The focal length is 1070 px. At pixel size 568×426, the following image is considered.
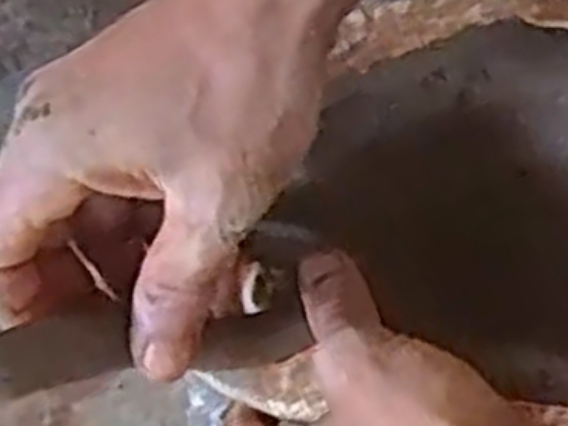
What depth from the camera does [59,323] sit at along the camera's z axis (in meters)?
0.326

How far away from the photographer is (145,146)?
1.003ft

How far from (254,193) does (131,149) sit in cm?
3.8

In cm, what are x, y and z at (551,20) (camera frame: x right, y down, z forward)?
(10.4, -7.5, 40.6)

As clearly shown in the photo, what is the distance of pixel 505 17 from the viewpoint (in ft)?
1.354

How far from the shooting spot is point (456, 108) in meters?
0.427

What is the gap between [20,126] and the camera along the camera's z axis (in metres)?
0.312

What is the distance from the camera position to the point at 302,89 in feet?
1.022

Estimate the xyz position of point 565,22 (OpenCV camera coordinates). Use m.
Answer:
(0.108, -0.074, 0.405)

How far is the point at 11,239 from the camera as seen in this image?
1.053 ft

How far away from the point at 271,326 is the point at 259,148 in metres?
0.097

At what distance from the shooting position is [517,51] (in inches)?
16.25

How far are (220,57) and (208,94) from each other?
0.012 m

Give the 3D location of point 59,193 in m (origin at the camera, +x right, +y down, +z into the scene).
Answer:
(-0.066, -0.006, 0.314)
